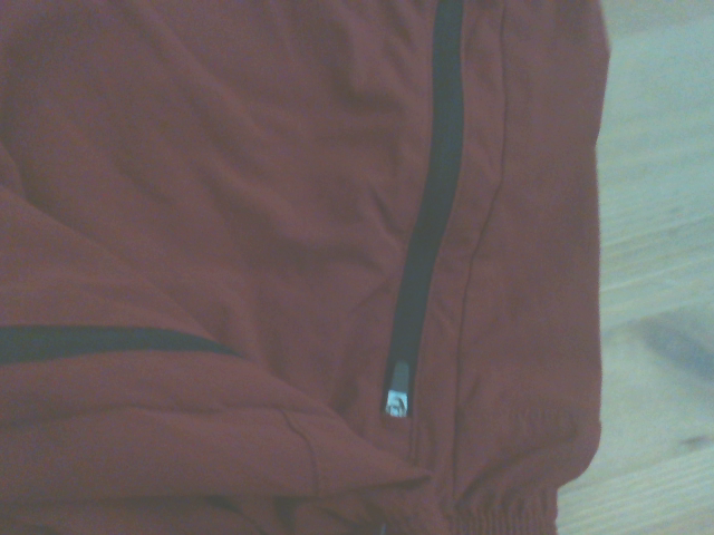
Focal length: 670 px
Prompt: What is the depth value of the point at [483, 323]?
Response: Measured from the camera, the point at [483, 323] is 9 in away.

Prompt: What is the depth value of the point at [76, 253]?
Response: Measured from the camera, the point at [76, 253] is 8 in away.

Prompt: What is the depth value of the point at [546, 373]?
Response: Measured from the camera, the point at [546, 373] is 9 in away.

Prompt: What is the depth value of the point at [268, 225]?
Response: Measured from the camera, the point at [268, 225] is 8 in away.

